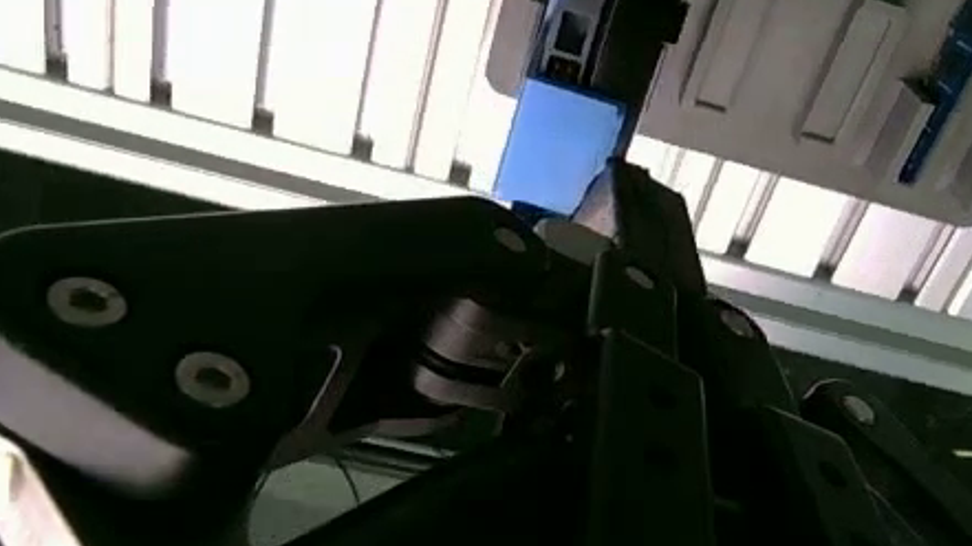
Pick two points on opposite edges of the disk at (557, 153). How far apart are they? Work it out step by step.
Real span ≈ 2.5 cm
Edges: (542, 206), (577, 90)
Span in the image = √((577 − 542)² + (206 − 90)²) = 121 px
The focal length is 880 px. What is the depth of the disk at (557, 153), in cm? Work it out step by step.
Distance = focal length × real span ÷ span in the image = 880 × 2.5 ÷ 121 = 18.2 cm
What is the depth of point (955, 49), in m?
0.30
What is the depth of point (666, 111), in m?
0.33
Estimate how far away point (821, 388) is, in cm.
12.1
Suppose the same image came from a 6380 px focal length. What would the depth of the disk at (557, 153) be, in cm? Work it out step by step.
Distance = focal length × real span ÷ span in the image = 6380 × 2.5 ÷ 121 = 131.8 cm
